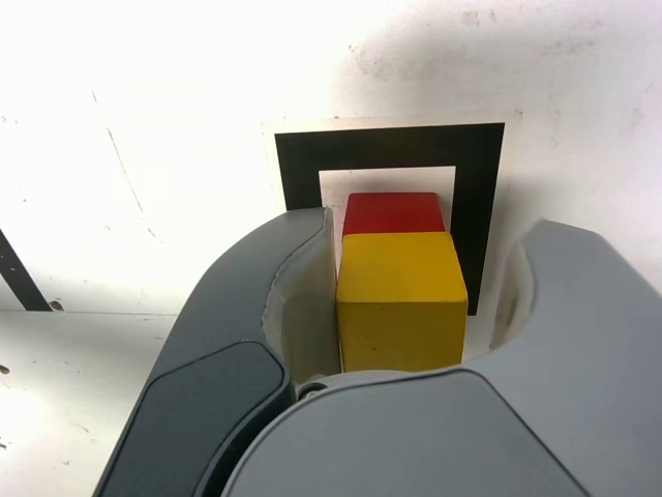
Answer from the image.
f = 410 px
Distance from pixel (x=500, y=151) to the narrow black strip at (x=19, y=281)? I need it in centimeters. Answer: Straight line: 28.6 centimetres.
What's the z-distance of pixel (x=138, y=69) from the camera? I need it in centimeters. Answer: Around 17.1 centimetres.
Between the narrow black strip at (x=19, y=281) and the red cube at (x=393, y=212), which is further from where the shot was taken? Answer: My answer is the narrow black strip.
